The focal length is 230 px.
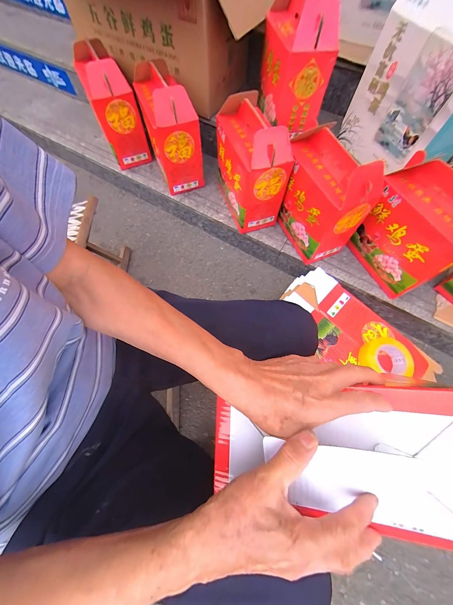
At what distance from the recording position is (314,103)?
76.9cm

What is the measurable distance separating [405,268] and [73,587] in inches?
33.49

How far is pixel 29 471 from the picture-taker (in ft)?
0.767

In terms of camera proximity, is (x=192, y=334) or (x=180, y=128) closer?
(x=192, y=334)

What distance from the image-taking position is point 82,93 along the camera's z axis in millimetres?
1135

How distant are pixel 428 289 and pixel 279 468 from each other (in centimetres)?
85.1

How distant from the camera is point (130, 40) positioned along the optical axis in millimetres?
807

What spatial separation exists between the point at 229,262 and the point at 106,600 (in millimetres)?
877

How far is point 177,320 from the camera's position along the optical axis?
264 millimetres

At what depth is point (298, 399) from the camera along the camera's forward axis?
226 mm

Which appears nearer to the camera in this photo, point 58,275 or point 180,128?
point 58,275

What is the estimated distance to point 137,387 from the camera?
361mm

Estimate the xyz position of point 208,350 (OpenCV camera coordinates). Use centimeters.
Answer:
(-1.9, 5.2, 24.9)

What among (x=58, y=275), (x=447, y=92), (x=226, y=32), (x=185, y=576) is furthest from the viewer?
(x=226, y=32)

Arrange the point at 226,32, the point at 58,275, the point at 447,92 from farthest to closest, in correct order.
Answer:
the point at 226,32
the point at 447,92
the point at 58,275

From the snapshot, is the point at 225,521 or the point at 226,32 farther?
the point at 226,32

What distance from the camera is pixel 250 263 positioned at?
3.109ft

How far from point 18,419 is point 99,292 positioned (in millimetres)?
131

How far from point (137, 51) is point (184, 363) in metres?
1.157

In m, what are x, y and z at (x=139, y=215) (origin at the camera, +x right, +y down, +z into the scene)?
(-0.400, -0.397, 1.047)

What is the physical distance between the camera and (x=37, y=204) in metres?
0.207

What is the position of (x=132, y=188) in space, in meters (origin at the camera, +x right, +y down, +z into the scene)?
(-0.435, -0.526, 1.058)

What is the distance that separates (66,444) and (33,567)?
0.317 ft
